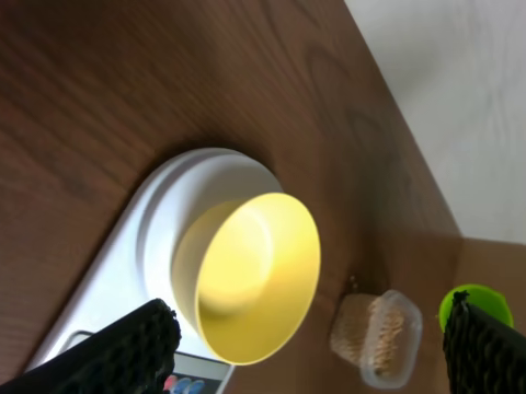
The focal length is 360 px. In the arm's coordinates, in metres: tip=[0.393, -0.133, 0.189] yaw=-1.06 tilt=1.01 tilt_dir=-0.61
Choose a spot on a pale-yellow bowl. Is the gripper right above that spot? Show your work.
Pale-yellow bowl: pixel (250, 244)
Going straight down, the gripper lands at: (38, 236)
Gap right in the picture ≈ 0.132 m
Gap up in the picture ≈ -0.021 m
Picture right, in the arm's axes = (cos(yaw), sin(yaw)) = (cos(-1.06), sin(-1.06)) = (0.489, -0.872)
Picture up, in the arm's axes = (-sin(yaw), cos(yaw)) = (0.872, 0.489)
Move = gap right · picture right + gap up · picture up = 0.132 · (0.489, -0.872) + (-0.021) · (0.872, 0.489) = (0.046, -0.125) m
New position = tip + move = (0.393, -0.133) + (0.046, -0.125) = (0.439, -0.258) m
Length of the move = √(0.046² + (-0.125)²) = 0.133 m
Lined up (within 0.02 m)? 0.133 ≥ 0.02, so no
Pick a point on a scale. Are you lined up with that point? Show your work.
Scale: pixel (208, 176)
Going straight down, the gripper lands at: (38, 236)
Gap right in the picture ≈ 0.092 m
Gap up in the picture ≈ 0.035 m
Picture right, in the arm's axes = (cos(yaw), sin(yaw)) = (cos(-1.06), sin(-1.06)) = (0.489, -0.872)
Picture up, in the arm's axes = (-sin(yaw), cos(yaw)) = (0.872, 0.489)
Move = gap right · picture right + gap up · picture up = 0.092 · (0.489, -0.872) + 0.035 · (0.872, 0.489) = (0.076, -0.063) m
New position = tip + move = (0.393, -0.133) + (0.076, -0.063) = (0.469, -0.196) m
Length of the move = √(0.076² + (-0.063)²) = 0.099 m
Lined up (within 0.02 m)? 0.099 ≥ 0.02, so no
